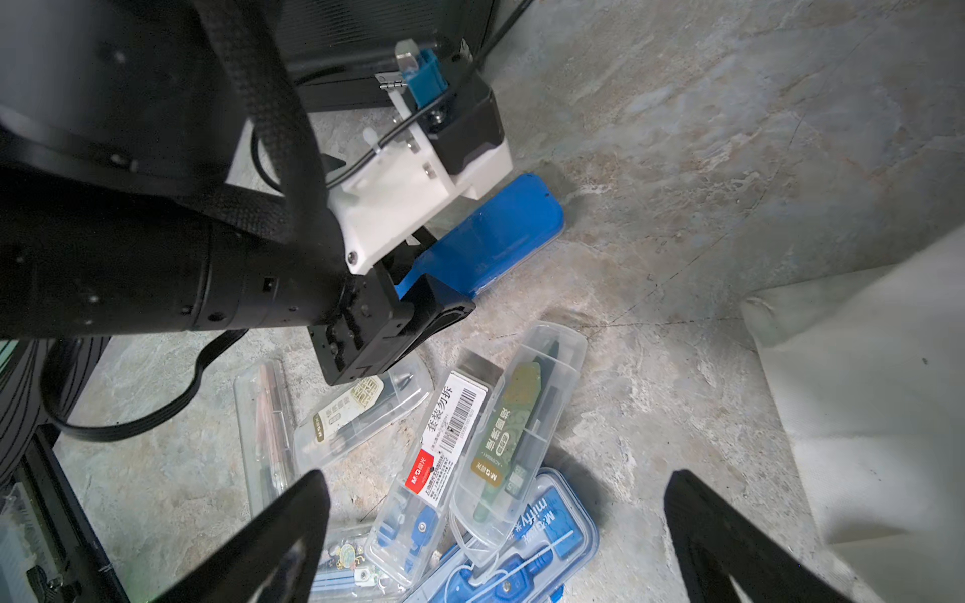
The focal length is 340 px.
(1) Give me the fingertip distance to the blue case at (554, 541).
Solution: ~132 mm
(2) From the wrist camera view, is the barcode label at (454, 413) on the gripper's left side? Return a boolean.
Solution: True
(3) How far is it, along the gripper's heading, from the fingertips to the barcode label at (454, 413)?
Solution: ~114 mm
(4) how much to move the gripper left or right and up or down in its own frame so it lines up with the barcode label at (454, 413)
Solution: 26 mm to the left and 84 mm down
